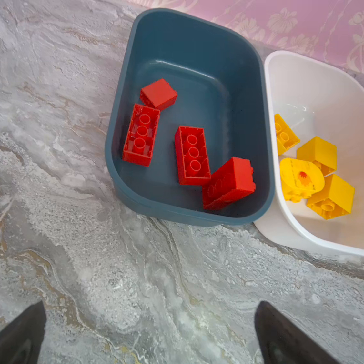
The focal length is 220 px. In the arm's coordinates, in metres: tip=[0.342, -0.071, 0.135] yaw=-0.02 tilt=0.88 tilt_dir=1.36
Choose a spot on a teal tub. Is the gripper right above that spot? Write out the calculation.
Teal tub: pixel (195, 67)
Going straight down, the gripper lands at: (119, 300)
Error right in the image ≈ 0.096 m
Error up in the image ≈ 0.289 m
Image right, in the arm's axes = (cos(yaw), sin(yaw)) = (cos(-0.02), sin(-0.02)) = (1.000, -0.020)
Image up, in the arm's axes = (-sin(yaw), cos(yaw)) = (0.020, 1.000)
Move = error right × image right + error up × image up = 0.096 × (1.000, -0.020) + 0.289 × (0.020, 1.000) = (0.102, 0.287) m
New position = tip + move = (0.342, -0.071) + (0.102, 0.287) = (0.444, 0.216) m
Distance to move = √(0.102² + 0.287²) = 0.305 m
Lined up (within 0.02 m)? 0.305 ≥ 0.02, so no
